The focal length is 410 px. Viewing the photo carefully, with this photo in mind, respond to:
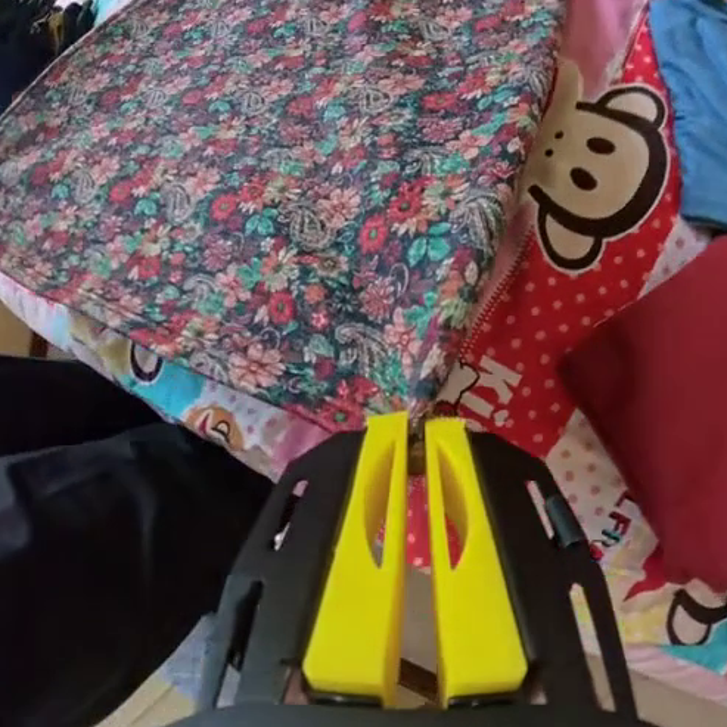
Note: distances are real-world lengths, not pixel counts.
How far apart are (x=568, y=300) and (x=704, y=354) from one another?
0.113 m

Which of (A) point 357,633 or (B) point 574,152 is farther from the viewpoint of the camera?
(B) point 574,152

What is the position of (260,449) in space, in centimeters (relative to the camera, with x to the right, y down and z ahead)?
(-9.1, 7.2, 34.8)

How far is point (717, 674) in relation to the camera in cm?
22.0

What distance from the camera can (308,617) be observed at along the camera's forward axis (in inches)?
2.45

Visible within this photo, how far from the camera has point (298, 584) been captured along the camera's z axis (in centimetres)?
6.7

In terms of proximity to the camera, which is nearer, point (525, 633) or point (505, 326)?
point (525, 633)

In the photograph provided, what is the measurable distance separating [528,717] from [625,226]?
0.350m

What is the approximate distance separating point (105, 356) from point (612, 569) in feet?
1.770

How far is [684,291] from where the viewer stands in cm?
24.3

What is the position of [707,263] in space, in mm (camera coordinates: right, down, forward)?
(255, -88, 240)

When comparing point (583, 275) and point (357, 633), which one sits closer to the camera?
point (357, 633)

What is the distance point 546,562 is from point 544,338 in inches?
10.44

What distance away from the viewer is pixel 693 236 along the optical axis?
0.861 ft

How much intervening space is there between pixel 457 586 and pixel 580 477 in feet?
0.882

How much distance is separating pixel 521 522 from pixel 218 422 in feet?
1.086

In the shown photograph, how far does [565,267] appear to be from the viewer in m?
0.300

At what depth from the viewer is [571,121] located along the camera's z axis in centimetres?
30.0

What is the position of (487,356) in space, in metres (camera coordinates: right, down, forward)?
(0.098, -0.007, 0.317)

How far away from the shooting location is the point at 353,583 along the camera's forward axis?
0.068 metres

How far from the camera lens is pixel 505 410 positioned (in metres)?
0.308
